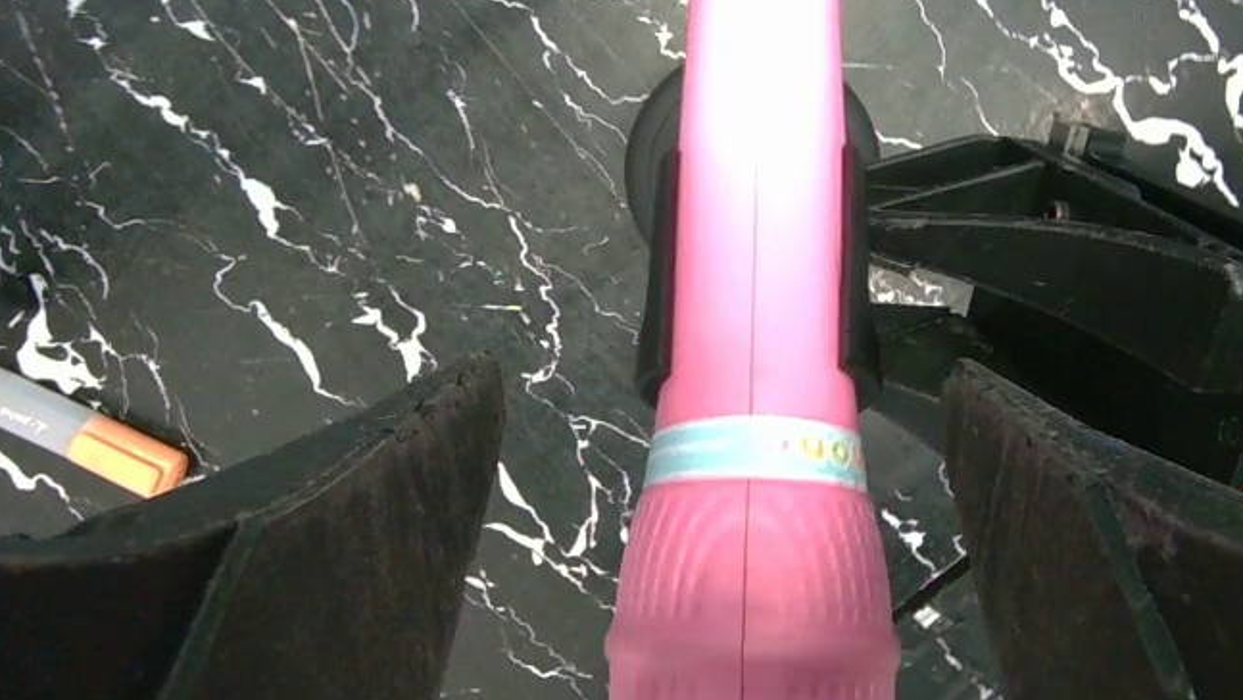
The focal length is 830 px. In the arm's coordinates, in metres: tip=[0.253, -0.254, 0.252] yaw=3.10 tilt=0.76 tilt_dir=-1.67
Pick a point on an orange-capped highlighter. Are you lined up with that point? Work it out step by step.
Orange-capped highlighter: pixel (54, 429)
Spot straight below the gripper: (718, 362)
Gap right in the picture ≈ -0.293 m
Gap up in the picture ≈ -0.085 m
Picture right, in the arm's axes = (cos(yaw), sin(yaw)) = (cos(3.10), sin(3.10)) = (-0.999, 0.042)
Picture up, in the arm's axes = (-sin(yaw), cos(yaw)) = (-0.042, -0.999)
Move = gap right * picture right + gap up * picture up = -0.293 * (-0.999, 0.042) + (-0.085) * (-0.042, -0.999) = (0.296, 0.073) m
Goal = tip + move = (0.253, -0.254) + (0.296, 0.073) = (0.549, -0.181) m
Length of the move = sqrt(0.296^2 + 0.073^2) = 0.305 m
Lined up (within 0.02 m)? 0.305 >= 0.02, so no
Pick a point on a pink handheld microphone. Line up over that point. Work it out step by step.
Pink handheld microphone: pixel (757, 141)
Spot straight below the gripper: (718, 362)
Gap right in the picture ≈ 0.006 m
Gap up in the picture ≈ 0.039 m
Picture right, in the arm's axes = (cos(yaw), sin(yaw)) = (cos(3.10), sin(3.10)) = (-0.999, 0.042)
Picture up, in the arm's axes = (-sin(yaw), cos(yaw)) = (-0.042, -0.999)
Move = gap right * picture right + gap up * picture up = 0.006 * (-0.999, 0.042) + 0.039 * (-0.042, -0.999) = (-0.008, -0.039) m
Goal = tip + move = (0.253, -0.254) + (-0.008, -0.039) = (0.245, -0.293) m
Length of the move = sqrt((-0.008)^2 + (-0.039)^2) = 0.040 m
Lined up before moving (within 0.02 m)? 0.040 >= 0.02, so no
